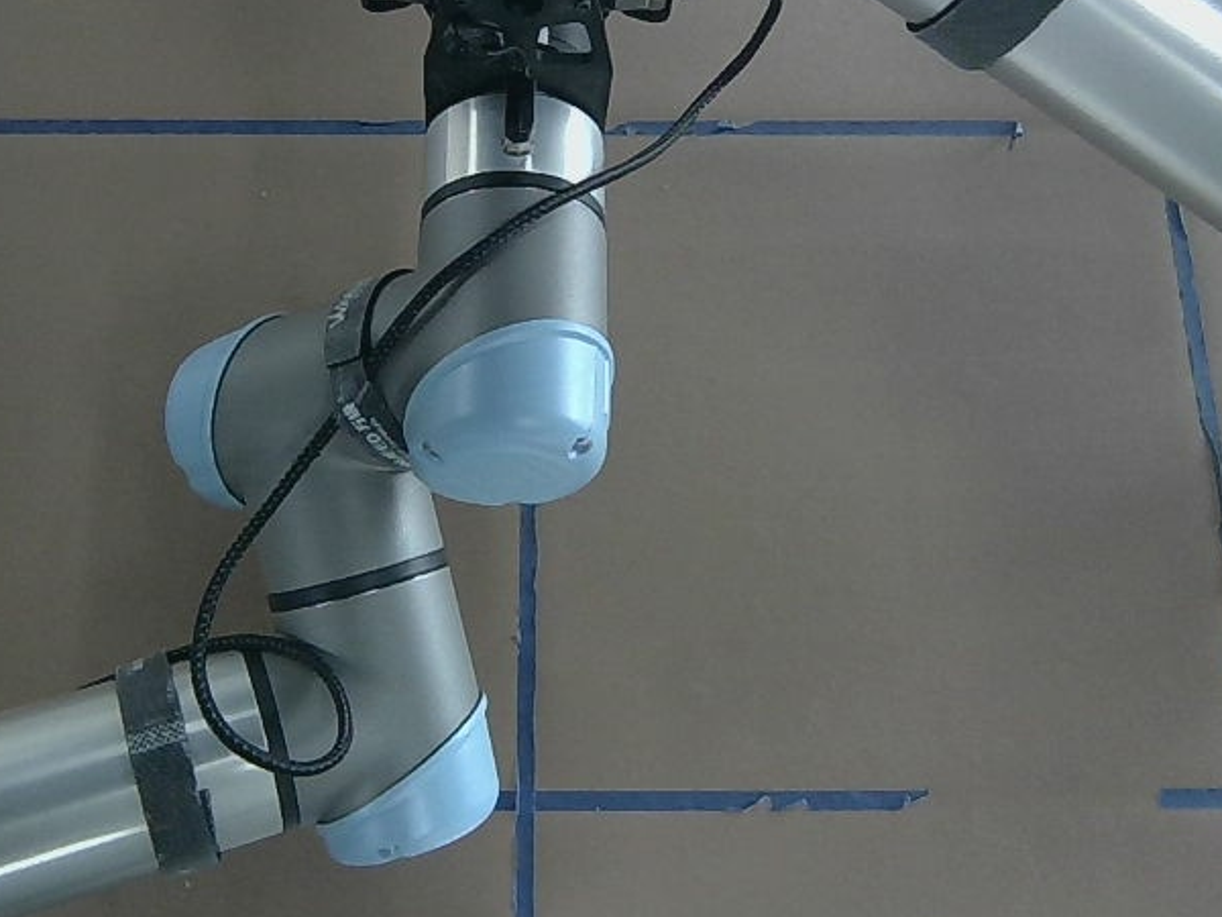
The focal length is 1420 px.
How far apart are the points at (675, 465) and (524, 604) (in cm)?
11.7
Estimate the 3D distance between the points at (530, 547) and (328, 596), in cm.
25.5
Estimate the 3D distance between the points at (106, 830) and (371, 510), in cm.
14.9
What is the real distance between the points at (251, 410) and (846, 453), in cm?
38.8
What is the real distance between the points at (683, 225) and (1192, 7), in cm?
51.2
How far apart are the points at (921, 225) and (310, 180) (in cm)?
38.0
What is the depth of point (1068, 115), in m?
0.41
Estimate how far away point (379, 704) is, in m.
0.55
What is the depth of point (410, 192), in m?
0.88
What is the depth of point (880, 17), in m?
0.93
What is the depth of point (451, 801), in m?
0.56
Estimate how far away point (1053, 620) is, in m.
0.79
